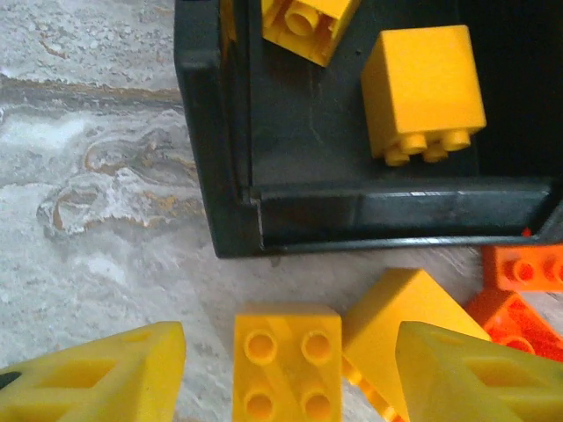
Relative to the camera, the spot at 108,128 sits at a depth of 0.147 m.
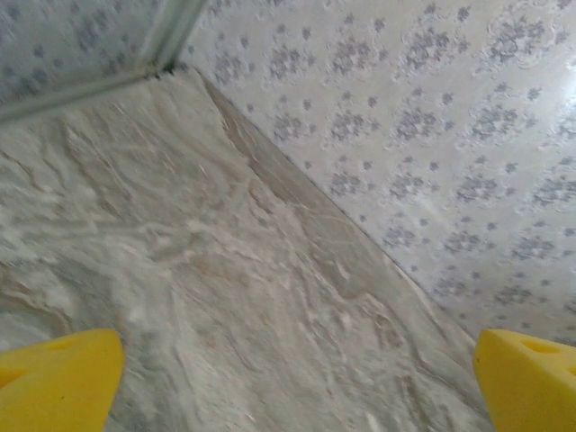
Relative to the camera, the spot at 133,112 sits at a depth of 0.385 m.
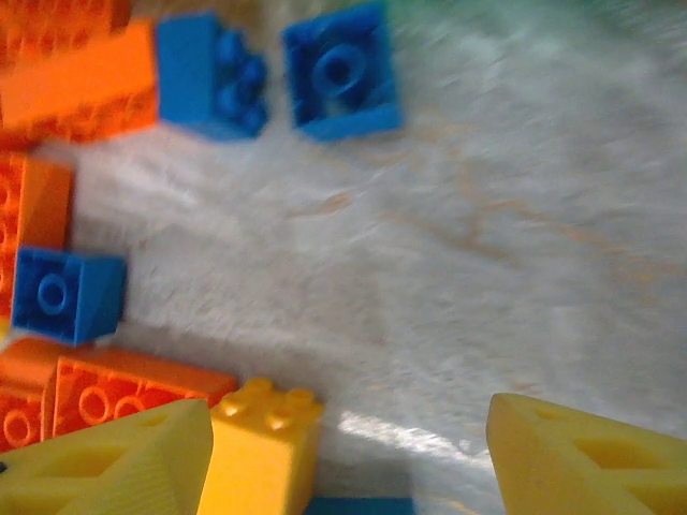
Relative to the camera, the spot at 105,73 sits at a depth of 0.134 m.
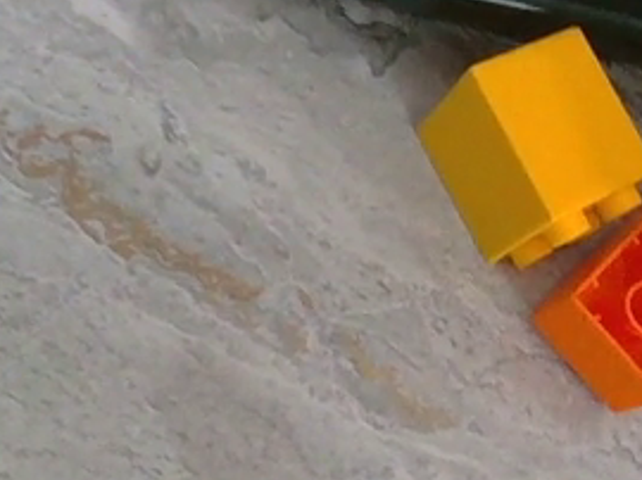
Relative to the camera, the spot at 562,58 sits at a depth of 0.218 m.
